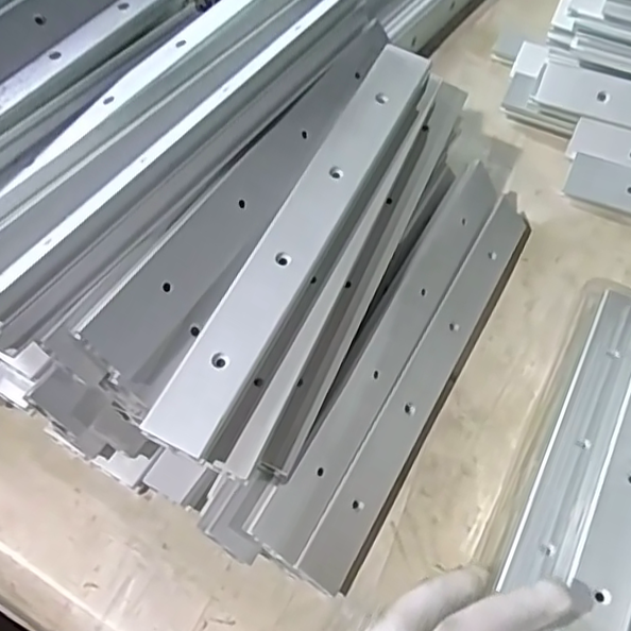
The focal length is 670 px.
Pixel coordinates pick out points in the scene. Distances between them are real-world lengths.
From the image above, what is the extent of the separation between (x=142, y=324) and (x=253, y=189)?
0.089 meters

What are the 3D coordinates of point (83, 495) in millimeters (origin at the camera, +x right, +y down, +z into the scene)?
(-122, 94, 351)

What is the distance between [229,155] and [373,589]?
0.736 feet

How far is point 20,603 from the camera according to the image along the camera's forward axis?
1.099 ft

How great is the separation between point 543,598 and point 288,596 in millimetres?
121

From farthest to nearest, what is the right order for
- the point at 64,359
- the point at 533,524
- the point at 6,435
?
the point at 6,435
the point at 533,524
the point at 64,359

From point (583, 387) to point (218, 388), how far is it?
200 millimetres

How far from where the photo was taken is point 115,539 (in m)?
0.342

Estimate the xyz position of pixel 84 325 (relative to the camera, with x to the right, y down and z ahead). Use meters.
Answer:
(-0.095, 0.004, 0.276)

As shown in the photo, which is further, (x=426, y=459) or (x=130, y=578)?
(x=426, y=459)

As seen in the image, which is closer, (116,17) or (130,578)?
(130,578)

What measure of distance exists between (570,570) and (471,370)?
126mm

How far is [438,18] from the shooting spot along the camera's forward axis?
0.520m

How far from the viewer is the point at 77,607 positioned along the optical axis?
32.4cm

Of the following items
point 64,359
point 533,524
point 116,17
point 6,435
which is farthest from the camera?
point 116,17

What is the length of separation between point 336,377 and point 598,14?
0.309 meters

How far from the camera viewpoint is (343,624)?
1.060 feet

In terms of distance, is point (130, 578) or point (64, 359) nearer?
point (64, 359)

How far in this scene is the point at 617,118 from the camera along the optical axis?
0.441m

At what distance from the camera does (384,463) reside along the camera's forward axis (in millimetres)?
350

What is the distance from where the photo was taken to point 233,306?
30.8 centimetres

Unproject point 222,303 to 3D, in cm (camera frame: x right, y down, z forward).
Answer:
(-4.3, -0.6, 30.8)

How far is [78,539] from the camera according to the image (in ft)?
1.118
